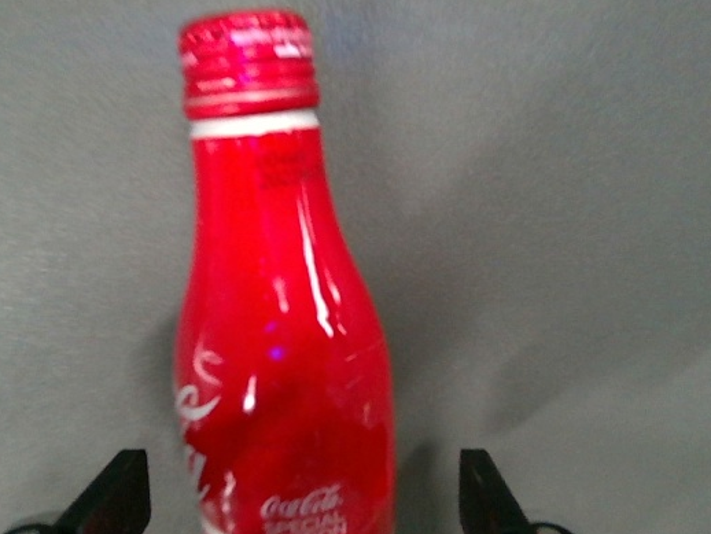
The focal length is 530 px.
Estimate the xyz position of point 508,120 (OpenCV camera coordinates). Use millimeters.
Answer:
(40, -39, 141)

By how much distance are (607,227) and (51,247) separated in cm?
15.2

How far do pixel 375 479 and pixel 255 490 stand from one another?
27 millimetres

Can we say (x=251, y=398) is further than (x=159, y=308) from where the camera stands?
No

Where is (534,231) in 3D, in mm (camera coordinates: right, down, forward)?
(50, -10, 150)

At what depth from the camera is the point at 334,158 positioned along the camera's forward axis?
137mm

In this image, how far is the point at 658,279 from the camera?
0.159 metres

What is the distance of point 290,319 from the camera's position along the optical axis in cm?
10.3

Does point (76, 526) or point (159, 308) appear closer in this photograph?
point (76, 526)

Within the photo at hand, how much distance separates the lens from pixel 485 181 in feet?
0.475

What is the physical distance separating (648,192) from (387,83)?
0.080m

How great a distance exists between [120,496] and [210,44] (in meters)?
0.103

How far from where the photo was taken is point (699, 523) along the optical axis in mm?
185

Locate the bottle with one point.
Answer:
(279, 361)

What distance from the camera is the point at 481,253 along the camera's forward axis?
15.0 cm

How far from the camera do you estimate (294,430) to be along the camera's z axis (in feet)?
0.342

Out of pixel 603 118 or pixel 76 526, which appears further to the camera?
pixel 603 118

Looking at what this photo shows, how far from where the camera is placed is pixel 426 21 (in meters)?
0.133
